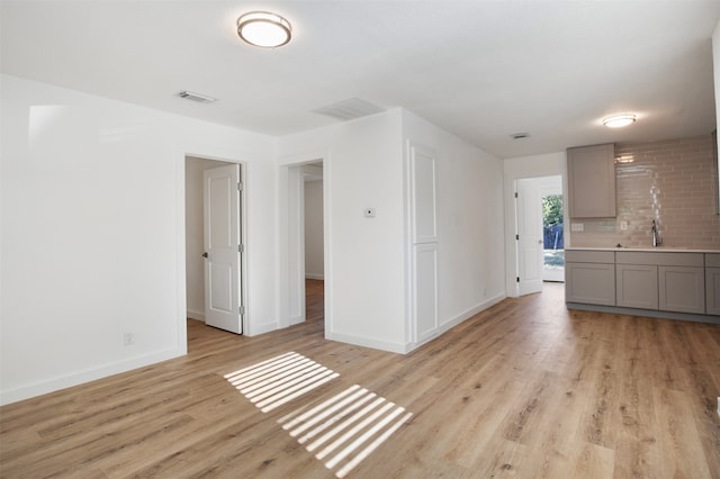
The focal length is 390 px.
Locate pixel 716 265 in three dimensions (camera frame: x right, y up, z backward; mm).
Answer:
(4482, -333, -4941)

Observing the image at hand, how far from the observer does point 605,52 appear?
2754 millimetres

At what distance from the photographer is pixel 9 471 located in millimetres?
2096

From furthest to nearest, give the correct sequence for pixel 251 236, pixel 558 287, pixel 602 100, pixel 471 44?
pixel 558 287
pixel 251 236
pixel 602 100
pixel 471 44

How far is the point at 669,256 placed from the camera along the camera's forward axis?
5.18m

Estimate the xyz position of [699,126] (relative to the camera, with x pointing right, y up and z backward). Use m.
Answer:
(4.20, 1.40, -4.86)

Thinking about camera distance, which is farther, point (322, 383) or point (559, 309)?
point (559, 309)

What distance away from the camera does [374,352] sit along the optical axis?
158 inches

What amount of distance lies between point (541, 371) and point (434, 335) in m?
1.30

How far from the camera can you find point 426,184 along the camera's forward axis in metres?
4.35

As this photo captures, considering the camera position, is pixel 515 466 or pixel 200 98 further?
pixel 200 98

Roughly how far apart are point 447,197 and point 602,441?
10.5 ft

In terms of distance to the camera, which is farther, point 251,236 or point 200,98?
point 251,236

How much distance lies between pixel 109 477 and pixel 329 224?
302cm

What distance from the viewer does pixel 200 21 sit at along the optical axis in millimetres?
2256

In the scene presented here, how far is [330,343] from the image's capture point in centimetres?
436

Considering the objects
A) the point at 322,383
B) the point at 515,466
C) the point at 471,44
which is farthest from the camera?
the point at 322,383

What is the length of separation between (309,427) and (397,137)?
2734mm

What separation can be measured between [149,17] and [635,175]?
6.42 metres

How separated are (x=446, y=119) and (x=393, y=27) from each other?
7.20 ft

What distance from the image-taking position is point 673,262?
5.17 m

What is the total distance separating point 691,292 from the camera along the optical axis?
5.08 m

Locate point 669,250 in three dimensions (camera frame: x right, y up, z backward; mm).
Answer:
(4089, -141, -5180)
